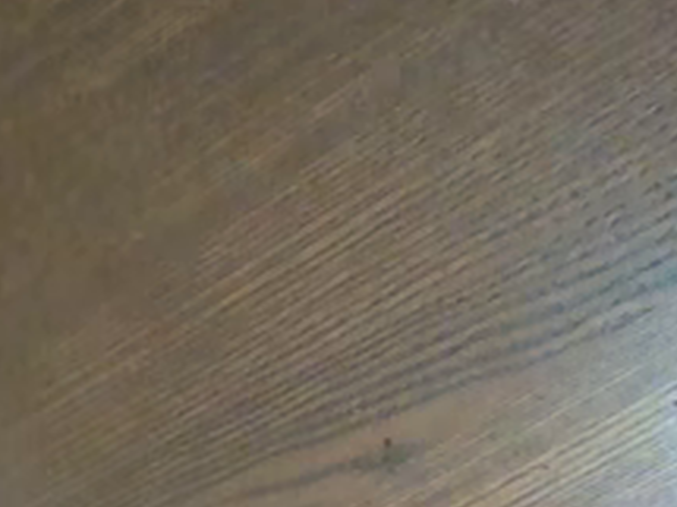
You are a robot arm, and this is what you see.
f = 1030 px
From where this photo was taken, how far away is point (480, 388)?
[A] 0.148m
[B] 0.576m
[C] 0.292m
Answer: [C]
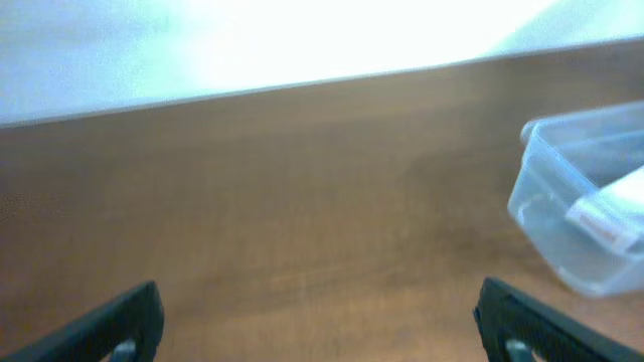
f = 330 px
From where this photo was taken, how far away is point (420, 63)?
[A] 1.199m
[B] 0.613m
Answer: [B]
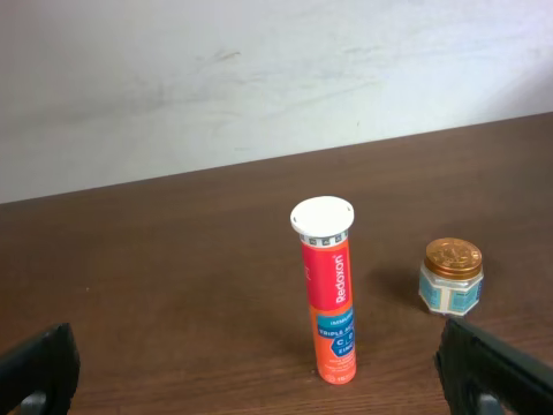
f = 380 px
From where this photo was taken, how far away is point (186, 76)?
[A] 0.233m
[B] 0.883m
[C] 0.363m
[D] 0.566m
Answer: [D]
